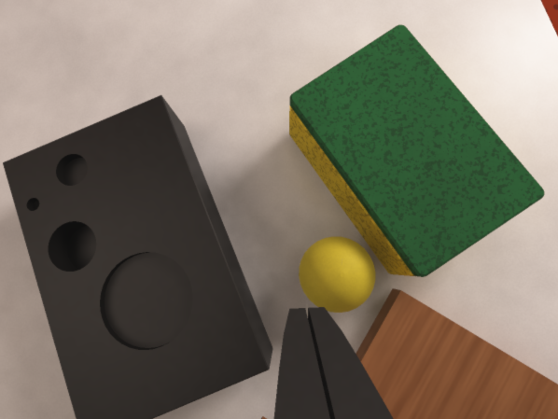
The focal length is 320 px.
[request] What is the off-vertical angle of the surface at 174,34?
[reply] 90°
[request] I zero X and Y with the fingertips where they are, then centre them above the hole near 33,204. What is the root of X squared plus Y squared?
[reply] 13.1 cm
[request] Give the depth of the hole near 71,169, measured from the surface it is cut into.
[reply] 0.5 cm
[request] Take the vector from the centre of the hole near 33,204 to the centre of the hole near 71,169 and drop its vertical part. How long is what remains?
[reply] 2.4 cm
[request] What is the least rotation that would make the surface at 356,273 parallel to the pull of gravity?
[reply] 69°
